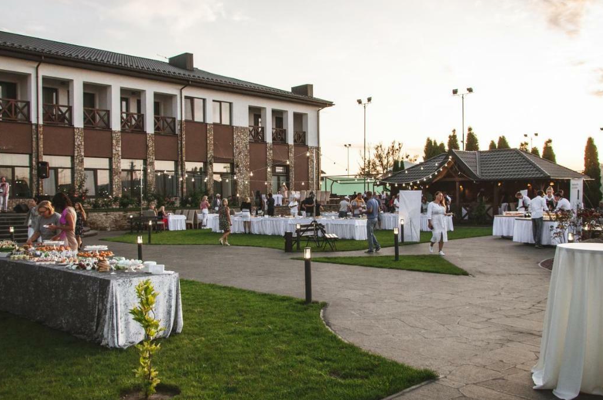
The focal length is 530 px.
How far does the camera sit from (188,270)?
12237 millimetres

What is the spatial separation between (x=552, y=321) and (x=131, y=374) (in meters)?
3.83

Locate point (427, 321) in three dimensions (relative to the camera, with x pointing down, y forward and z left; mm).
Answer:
(1605, 7000, -1660)

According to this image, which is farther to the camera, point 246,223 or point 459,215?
point 459,215

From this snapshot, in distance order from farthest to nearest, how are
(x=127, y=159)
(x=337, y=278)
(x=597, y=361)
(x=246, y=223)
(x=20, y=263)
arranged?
(x=127, y=159)
(x=246, y=223)
(x=337, y=278)
(x=20, y=263)
(x=597, y=361)

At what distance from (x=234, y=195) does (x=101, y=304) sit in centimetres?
2735

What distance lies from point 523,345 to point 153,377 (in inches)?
155

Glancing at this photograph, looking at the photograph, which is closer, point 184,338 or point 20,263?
point 184,338

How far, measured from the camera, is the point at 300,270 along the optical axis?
1201cm

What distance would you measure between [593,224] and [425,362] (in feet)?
33.8

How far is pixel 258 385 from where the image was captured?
15.1 ft

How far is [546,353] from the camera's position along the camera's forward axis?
448 cm

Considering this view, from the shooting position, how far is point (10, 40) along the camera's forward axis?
26109mm

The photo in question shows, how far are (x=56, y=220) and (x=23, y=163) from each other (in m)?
18.0

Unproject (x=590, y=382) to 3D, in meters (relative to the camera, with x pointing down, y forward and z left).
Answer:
(1.48, 4.30, -2.33)

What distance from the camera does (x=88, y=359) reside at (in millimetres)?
5475

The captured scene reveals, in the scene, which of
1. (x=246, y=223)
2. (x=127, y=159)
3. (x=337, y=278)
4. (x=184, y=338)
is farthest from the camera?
(x=127, y=159)

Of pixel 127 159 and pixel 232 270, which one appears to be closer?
pixel 232 270

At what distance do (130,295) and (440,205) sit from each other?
10.6 meters

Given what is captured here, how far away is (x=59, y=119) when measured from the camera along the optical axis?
1037 inches

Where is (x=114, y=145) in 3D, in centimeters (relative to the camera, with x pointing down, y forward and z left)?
(-297, 2820, 1009)

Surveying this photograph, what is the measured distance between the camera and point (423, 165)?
32.9m

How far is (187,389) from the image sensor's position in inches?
181
